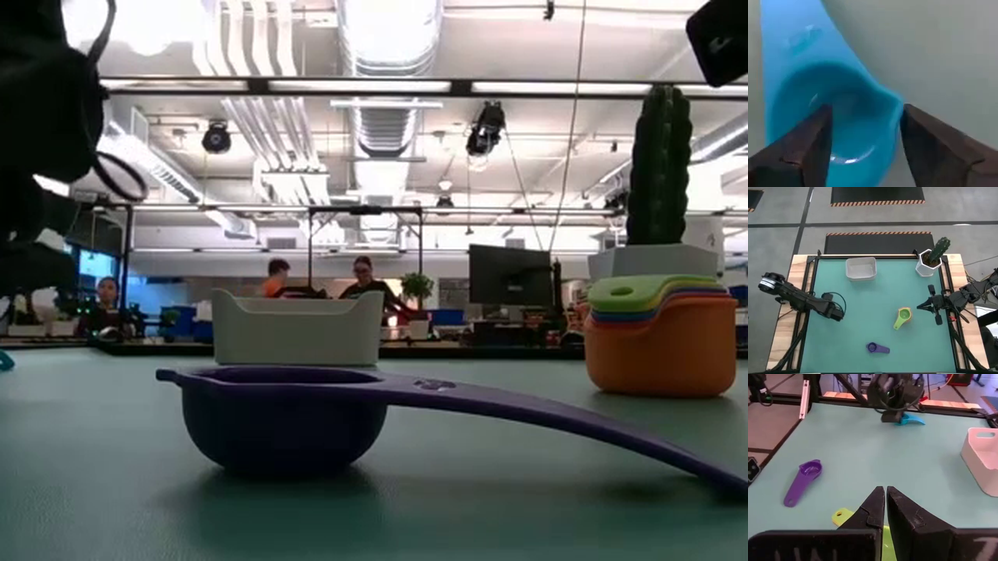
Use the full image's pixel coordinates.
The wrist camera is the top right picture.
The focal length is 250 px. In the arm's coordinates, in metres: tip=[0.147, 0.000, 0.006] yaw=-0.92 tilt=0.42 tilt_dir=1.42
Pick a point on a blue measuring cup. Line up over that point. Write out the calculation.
Blue measuring cup: pixel (819, 84)
Where the gripper would land: (870, 110)
Error right in the picture ~ -0.026 m
Error up in the picture ~ 0.012 m
Picture right, in the arm's axes = (cos(yaw), sin(yaw)) = (cos(-0.92), sin(-0.92)) = (0.606, -0.796)
Picture up, in the arm's axes = (-sin(yaw), cos(yaw)) = (0.796, 0.606)
Move = error right * picture right + error up * picture up = -0.026 * (0.606, -0.796) + 0.012 * (0.796, 0.606) = (-0.006, 0.028) m
Goal = tip + move = (0.147, 0.000) + (-0.006, 0.028) = (0.141, 0.028) m
Distance to move = sqrt((-0.006)**2 + 0.028**2) = 0.029 m
Already lined up (within 0.02 m)? 0.029 >= 0.02, so no
